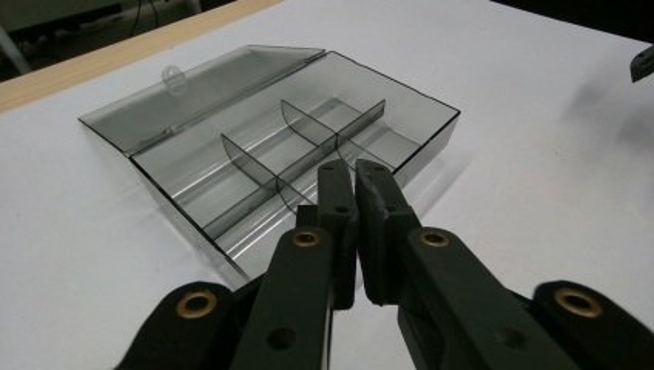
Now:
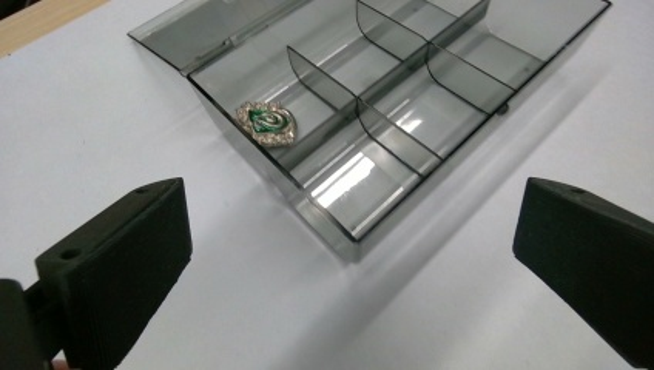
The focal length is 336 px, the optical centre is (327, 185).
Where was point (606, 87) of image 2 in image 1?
[473, 169]
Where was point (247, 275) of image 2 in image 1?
hidden
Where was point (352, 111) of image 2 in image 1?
[273, 187]
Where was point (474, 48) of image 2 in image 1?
[376, 138]
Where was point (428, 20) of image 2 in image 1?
[340, 116]
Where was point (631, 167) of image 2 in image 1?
[491, 229]
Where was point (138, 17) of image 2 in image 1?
[90, 105]
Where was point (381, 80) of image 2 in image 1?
[297, 163]
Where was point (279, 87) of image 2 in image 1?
[214, 166]
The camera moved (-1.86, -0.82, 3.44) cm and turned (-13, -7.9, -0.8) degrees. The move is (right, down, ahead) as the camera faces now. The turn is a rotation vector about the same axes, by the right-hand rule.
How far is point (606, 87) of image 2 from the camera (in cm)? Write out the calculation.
In image 1: (473, 169)
Lens distortion: small
With the camera's turn undone = (473, 169) rotated by (13, 7.9, 0.8) degrees = (540, 89)
Parallax in x = 540 - 606 = -66 px
Pixels from centre = 540 - 327 = 213 px
Depth = (focal length * move right - pixels from centre * move ahead) / parallax = (336 * (-1.86) - 213 * 3.44) / (-66) = (-624.96 - 732.72) / (-66) = -1357.68 / (-66) = 20.6 cm
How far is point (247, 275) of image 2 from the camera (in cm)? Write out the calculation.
In image 1: hidden, so can't triangulate
Depth by eye ~ 16.3 cm
